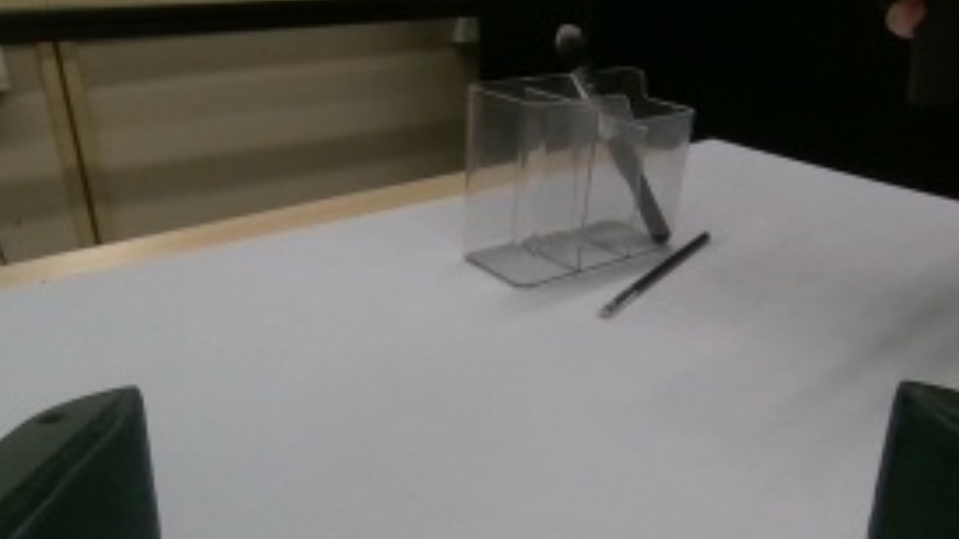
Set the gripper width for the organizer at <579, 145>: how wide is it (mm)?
129 millimetres
